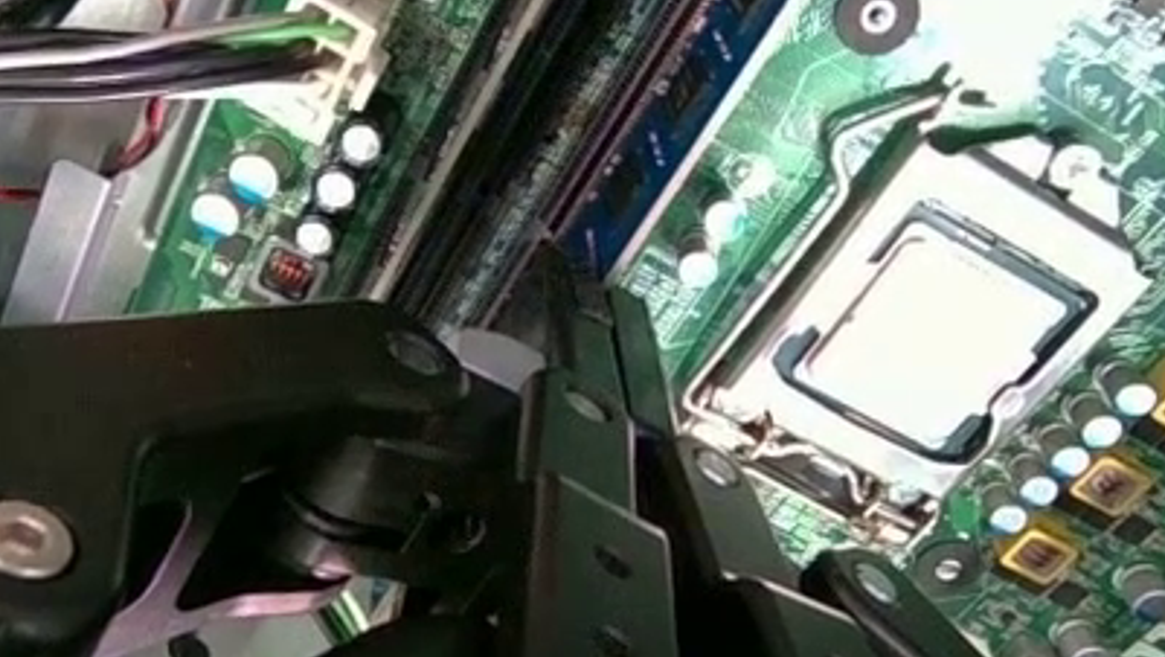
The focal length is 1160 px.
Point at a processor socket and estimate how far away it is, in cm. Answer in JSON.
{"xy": [954, 289], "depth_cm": 18.1}
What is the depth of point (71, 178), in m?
0.197
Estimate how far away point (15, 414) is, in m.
0.084
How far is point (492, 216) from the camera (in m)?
0.184
